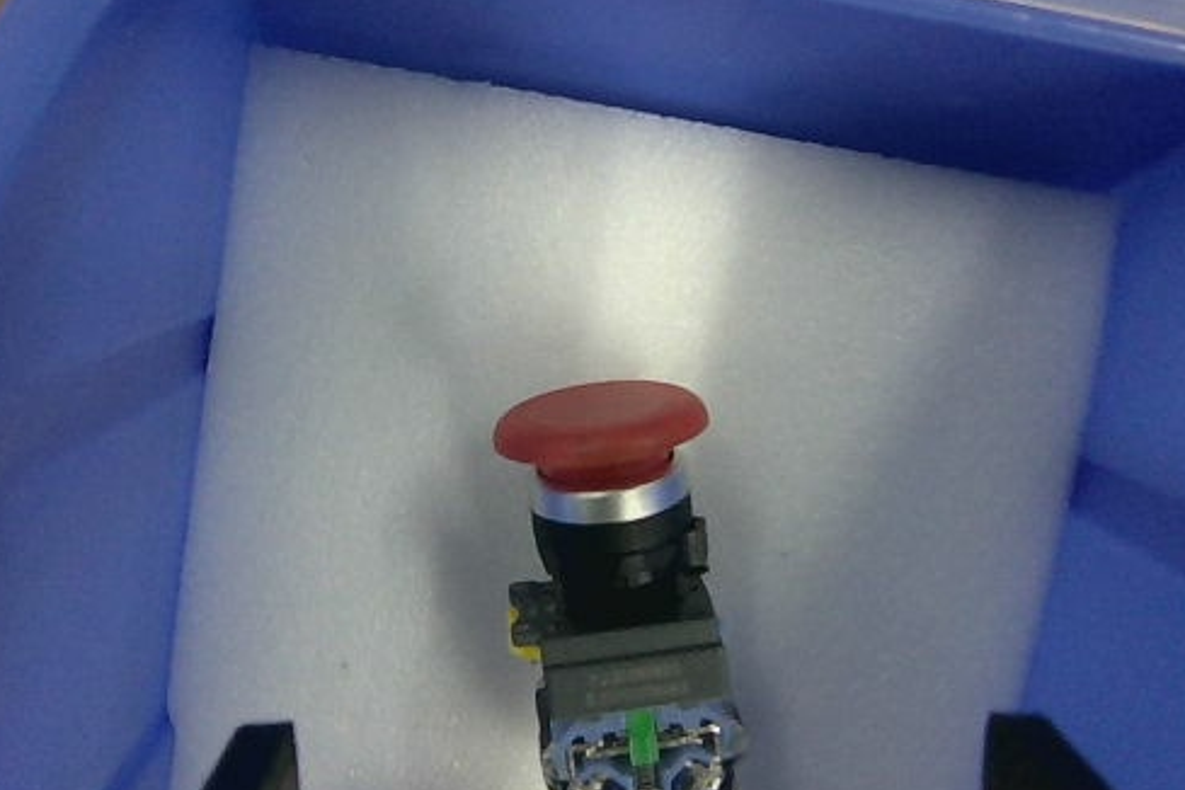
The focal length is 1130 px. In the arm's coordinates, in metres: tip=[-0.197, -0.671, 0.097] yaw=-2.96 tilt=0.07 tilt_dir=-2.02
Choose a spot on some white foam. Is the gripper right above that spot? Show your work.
White foam: at (454, 248)
Spot straight below the gripper: (611, 651)
Offset right in the image ≈ -0.027 m
Offset up in the image ≈ 0.072 m
Image right, in the arm's axes = (cos(yaw), sin(yaw)) = (cos(-2.96), sin(-2.96)) = (-0.984, -0.181)
Image up, in the arm's axes = (-sin(yaw), cos(yaw)) = (0.181, -0.984)
Move = offset right · image right + offset up · image up = -0.027 · (-0.984, -0.181) + 0.072 · (0.181, -0.984) = (0.040, -0.066) m
New position = tip + move = (-0.197, -0.671) + (0.040, -0.066) = (-0.157, -0.737) m
Distance to move = √(0.040² + (-0.066)²) = 0.077 m
Lined up (within 0.02 m)? 0.077 ≥ 0.02, so no
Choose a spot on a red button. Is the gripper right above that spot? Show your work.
Red button: at (592, 437)
Spot straight below the gripper: (611, 651)
Offset right in the image ≈ -0.003 m
Offset up in the image ≈ 0.039 m
Image right, in the arm's axes = (cos(yaw), sin(yaw)) = (cos(-2.96), sin(-2.96)) = (-0.984, -0.181)
Image up, in the arm's axes = (-sin(yaw), cos(yaw)) = (0.181, -0.984)
Move = offset right · image right + offset up · image up = -0.003 · (-0.984, -0.181) + 0.039 · (0.181, -0.984) = (0.010, -0.038) m
New position = tip + move = (-0.197, -0.671) + (0.010, -0.038) = (-0.187, -0.709) m
Distance to move = √(0.010² + (-0.038)²) = 0.039 m
Lined up (within 0.02 m)? 0.039 ≥ 0.02, so no
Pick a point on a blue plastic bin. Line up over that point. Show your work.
Blue plastic bin: at (1, 362)
Spot straight below the gripper: (611, 651)
Offset right in the image ≈ -0.075 m
Offset up in the image ≈ 0.057 m
Image right, in the arm's axes = (cos(yaw), sin(yaw)) = (cos(-2.96), sin(-2.96)) = (-0.984, -0.181)
Image up, in the arm's axes = (-sin(yaw), cos(yaw)) = (0.181, -0.984)
Move = offset right · image right + offset up · image up = -0.075 · (-0.984, -0.181) + 0.057 · (0.181, -0.984) = (0.084, -0.043) m
New position = tip + move = (-0.197, -0.671) + (0.084, -0.043) = (-0.113, -0.714) m
Distance to move = √(0.084² + (-0.043)²) = 0.094 m
Lined up to begin with (within 0.02 m)? 0.094 ≥ 0.02, so no
